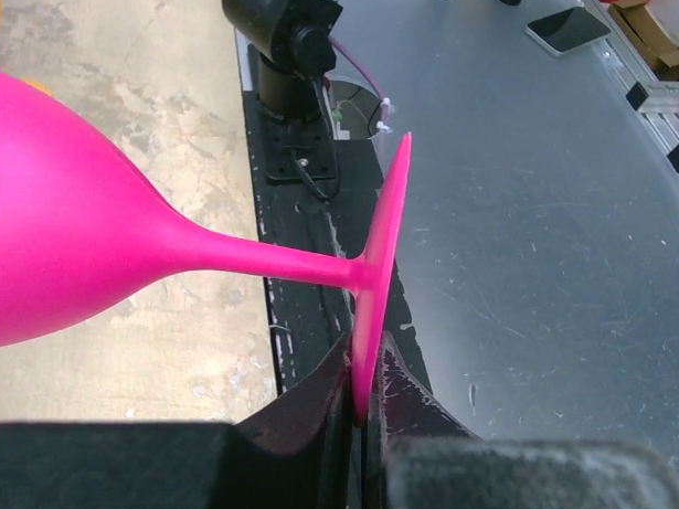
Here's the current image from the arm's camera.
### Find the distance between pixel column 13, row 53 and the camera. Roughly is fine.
~500 millimeters.

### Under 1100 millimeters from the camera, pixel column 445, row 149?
Yes.

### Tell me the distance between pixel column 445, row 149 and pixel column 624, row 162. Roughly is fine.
~233 millimeters.

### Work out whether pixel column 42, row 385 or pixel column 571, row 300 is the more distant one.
Pixel column 571, row 300.

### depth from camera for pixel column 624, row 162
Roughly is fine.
~540 millimeters.

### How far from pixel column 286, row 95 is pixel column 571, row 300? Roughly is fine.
~328 millimeters.

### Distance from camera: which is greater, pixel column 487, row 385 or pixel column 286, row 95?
Pixel column 286, row 95.

